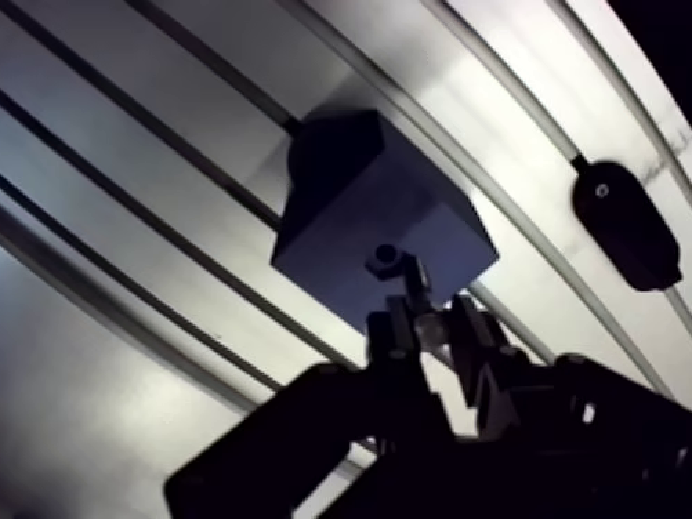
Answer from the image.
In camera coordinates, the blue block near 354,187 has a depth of 219 millimetres.
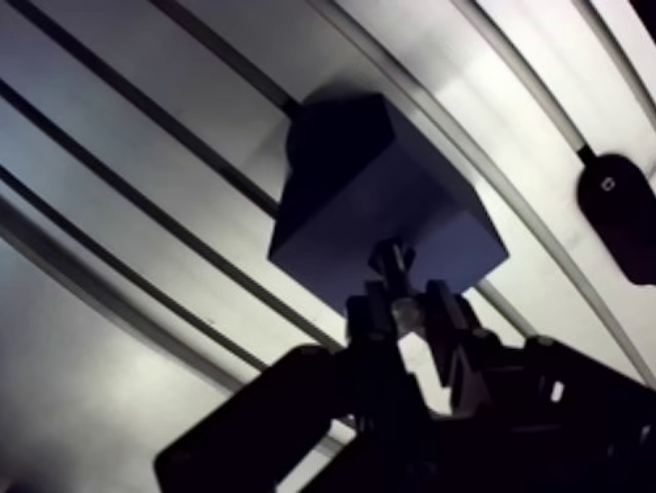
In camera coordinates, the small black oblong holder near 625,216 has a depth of 250 millimetres.
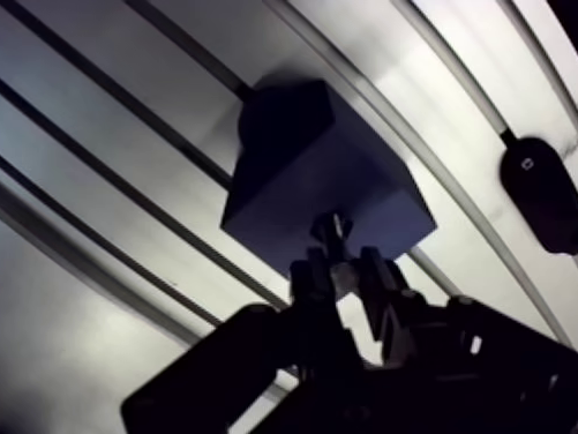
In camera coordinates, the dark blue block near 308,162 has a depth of 186 millimetres.
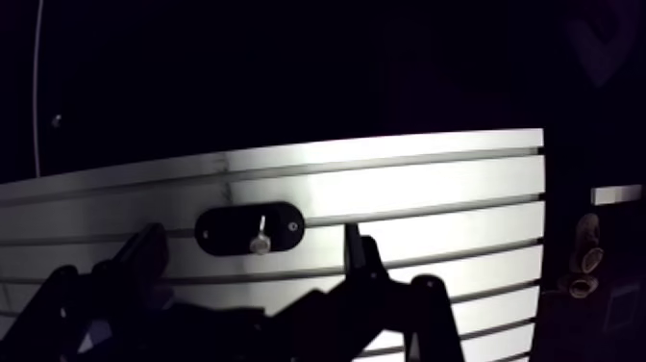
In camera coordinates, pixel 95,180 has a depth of 332 millimetres.
